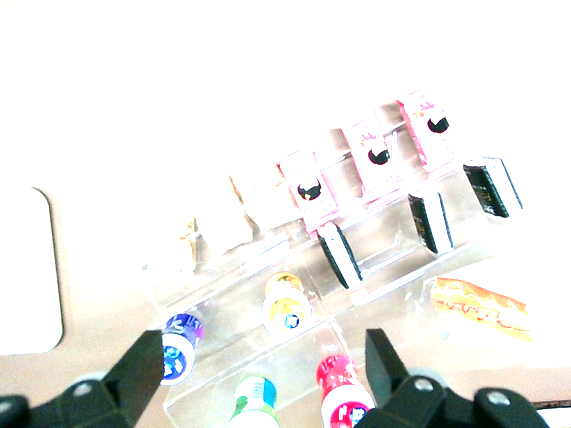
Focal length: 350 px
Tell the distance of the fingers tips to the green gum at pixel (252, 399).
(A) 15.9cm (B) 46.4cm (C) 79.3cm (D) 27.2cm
(D)
